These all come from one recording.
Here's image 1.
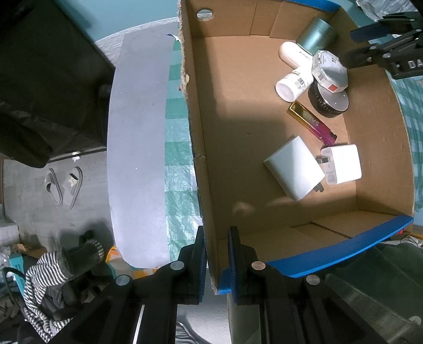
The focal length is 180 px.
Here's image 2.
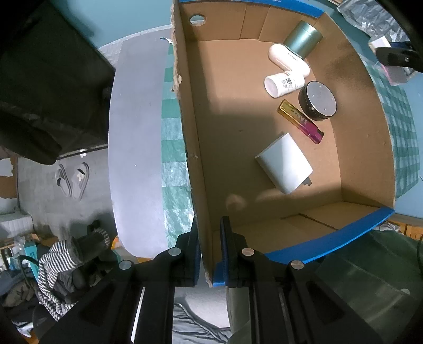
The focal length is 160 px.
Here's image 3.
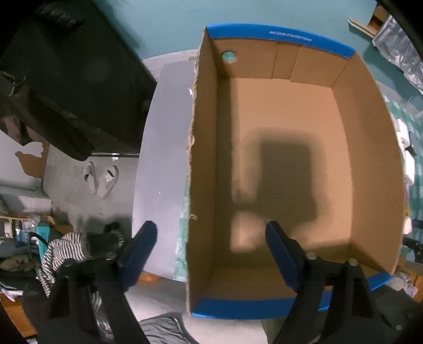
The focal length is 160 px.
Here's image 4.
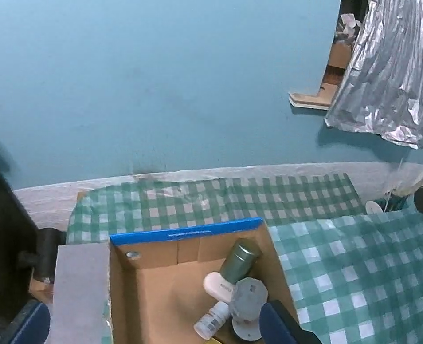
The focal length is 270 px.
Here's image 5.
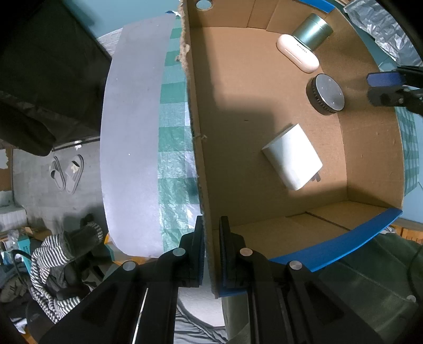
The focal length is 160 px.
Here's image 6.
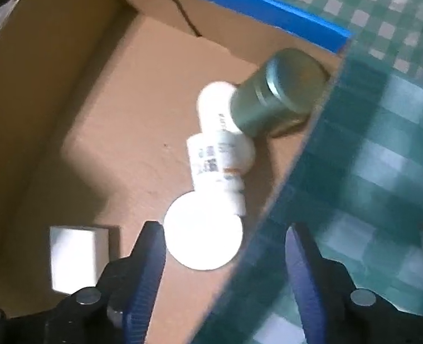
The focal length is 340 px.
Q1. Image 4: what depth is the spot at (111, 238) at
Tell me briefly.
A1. Roughly 0.342 m from the viewpoint.

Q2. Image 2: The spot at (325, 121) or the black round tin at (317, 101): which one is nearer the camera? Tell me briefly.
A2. The black round tin at (317, 101), I think.

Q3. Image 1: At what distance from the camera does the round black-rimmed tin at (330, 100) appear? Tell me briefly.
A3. 0.186 m or so.

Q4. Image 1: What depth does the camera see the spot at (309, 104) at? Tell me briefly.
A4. Roughly 0.215 m from the viewpoint.

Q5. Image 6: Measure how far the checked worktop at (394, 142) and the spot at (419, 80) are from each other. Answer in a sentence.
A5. It comes to 0.396 m.

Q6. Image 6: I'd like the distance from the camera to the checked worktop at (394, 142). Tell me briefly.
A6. Looks like 0.248 m.

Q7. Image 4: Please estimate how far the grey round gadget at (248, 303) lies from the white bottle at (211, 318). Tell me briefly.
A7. ~0.059 m

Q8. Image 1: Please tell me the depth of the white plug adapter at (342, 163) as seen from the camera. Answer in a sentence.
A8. Its depth is about 0.181 m.

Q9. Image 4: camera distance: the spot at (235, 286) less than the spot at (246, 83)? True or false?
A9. True.

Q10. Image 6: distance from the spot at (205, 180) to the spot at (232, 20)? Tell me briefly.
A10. 0.108 m

